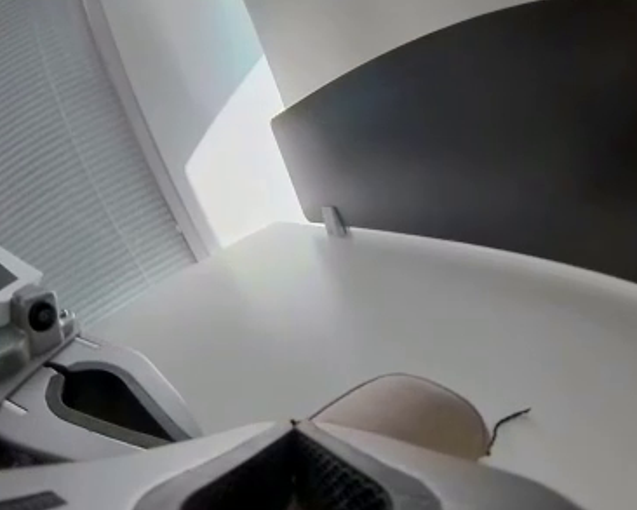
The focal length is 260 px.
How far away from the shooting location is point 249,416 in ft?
0.656

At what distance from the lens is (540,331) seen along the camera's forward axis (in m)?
0.184

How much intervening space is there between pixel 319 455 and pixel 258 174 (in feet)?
2.619

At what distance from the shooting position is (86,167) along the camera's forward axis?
0.540 metres

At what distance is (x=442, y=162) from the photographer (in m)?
0.290

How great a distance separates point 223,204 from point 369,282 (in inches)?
22.22

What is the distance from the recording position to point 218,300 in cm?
44.0

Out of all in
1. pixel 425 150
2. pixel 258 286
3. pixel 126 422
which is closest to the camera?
pixel 126 422

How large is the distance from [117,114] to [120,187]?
20.2 centimetres

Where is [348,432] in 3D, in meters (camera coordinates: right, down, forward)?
(0.013, 0.069, 0.089)

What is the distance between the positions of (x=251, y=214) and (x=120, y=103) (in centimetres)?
49.3

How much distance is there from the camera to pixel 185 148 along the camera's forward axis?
0.662m

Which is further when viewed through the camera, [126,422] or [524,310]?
[524,310]

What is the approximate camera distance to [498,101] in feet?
0.685

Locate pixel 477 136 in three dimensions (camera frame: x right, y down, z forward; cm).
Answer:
(16.3, -12.4, 24.3)

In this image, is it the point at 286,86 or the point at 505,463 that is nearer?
the point at 505,463

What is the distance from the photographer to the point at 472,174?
0.268 m

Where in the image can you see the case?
(415,413)
